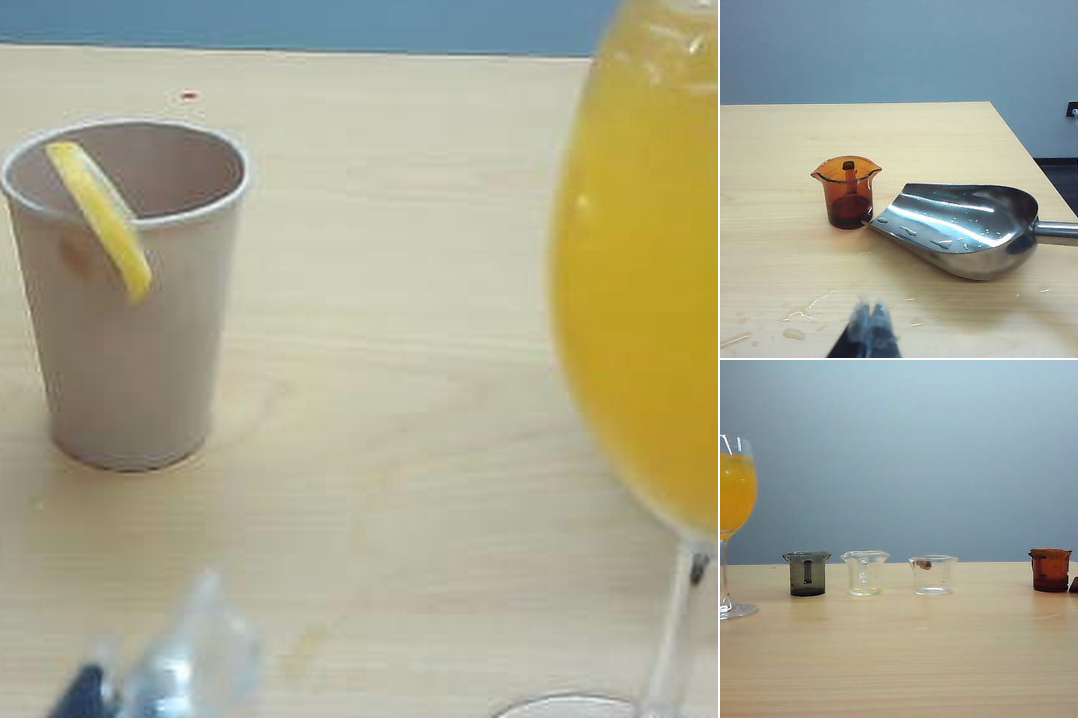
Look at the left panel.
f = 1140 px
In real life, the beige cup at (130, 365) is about 10.9 centimetres long.
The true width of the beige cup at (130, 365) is 5.9 centimetres.
